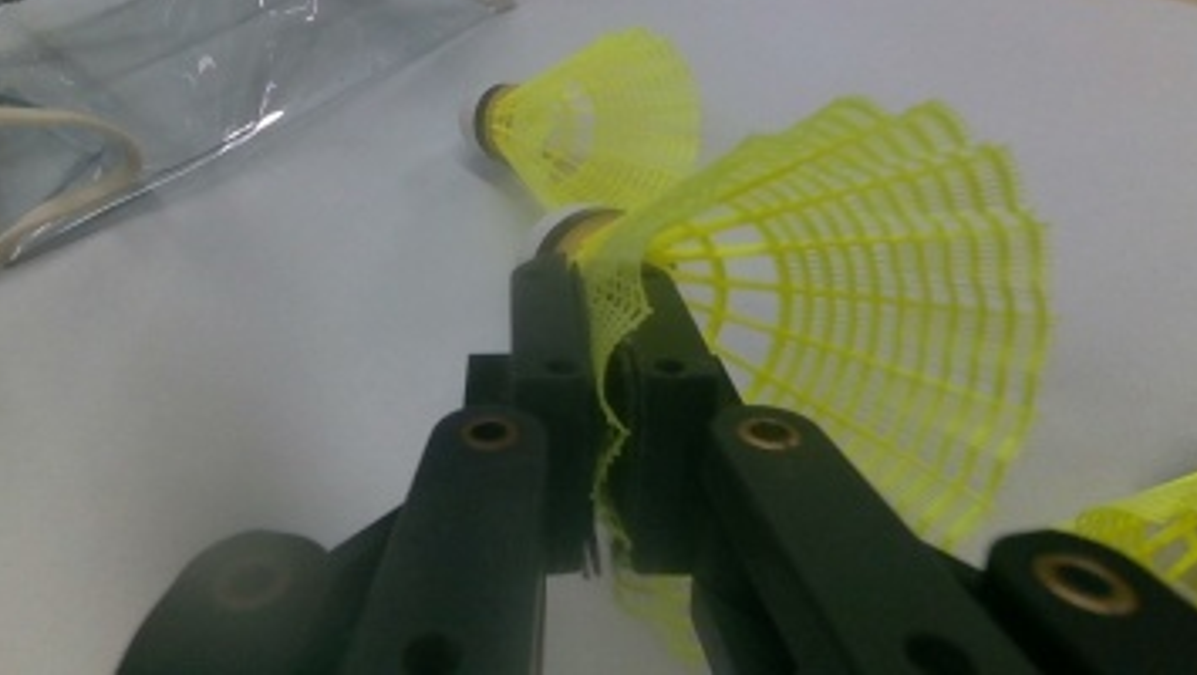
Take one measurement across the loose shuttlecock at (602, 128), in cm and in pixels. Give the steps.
Physical span: about 6.3 cm
Edge pixels: (512, 174), (693, 83)
Span in the image = sqrt((693 - 512)^2 + (174 - 83)^2) = 203 px
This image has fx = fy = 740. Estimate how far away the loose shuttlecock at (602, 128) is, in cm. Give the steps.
Distance = focal length * physical span / span in the image = 740 * 6.3 / 203 = 23.0 cm
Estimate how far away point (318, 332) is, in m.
0.23
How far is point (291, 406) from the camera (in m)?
0.21
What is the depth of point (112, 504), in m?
0.20
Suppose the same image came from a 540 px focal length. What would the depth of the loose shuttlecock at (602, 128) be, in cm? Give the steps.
Distance = focal length * physical span / span in the image = 540 * 6.3 / 203 = 16.8 cm
